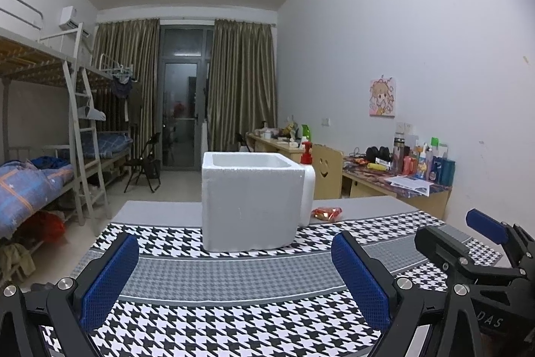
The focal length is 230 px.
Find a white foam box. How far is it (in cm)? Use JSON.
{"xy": [250, 193], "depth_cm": 39.3}
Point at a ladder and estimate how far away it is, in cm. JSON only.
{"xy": [73, 155], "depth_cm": 168.2}
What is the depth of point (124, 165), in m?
3.08
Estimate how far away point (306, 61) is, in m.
2.80
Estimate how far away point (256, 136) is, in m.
3.23
